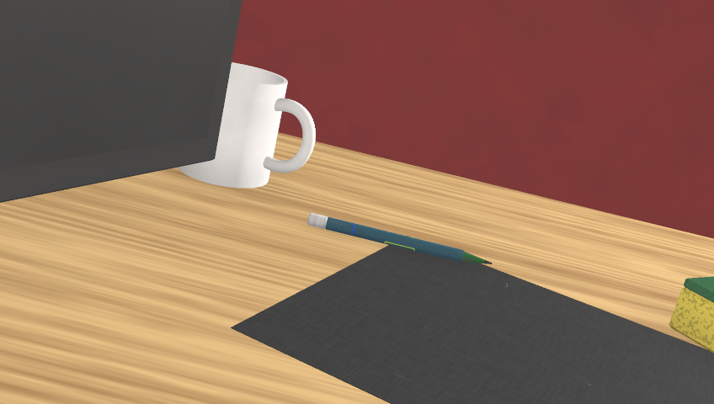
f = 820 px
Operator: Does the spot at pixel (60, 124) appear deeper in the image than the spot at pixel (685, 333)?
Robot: no
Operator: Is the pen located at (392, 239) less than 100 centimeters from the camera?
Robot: yes
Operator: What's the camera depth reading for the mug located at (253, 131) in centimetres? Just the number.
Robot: 63
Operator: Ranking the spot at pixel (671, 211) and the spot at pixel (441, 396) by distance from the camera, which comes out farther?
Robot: spot at pixel (671, 211)
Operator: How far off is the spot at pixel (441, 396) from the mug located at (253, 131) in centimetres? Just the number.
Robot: 30
